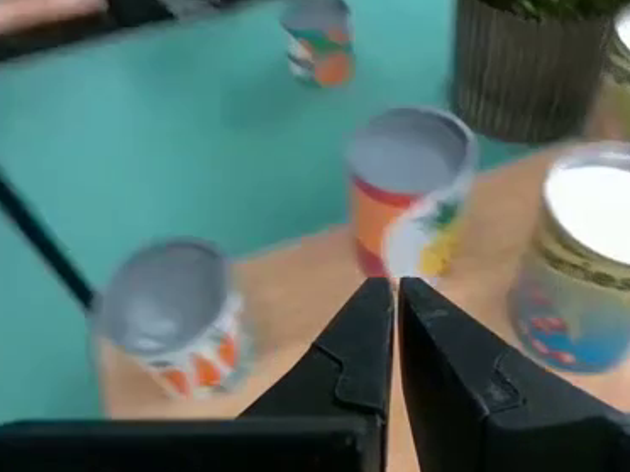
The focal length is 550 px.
whats closer to the camera point 368,325 or point 117,428 point 117,428
Report the depth value at point 229,279. 10.5 inches
Point 503,283 and point 117,428: distance? 11.6 inches
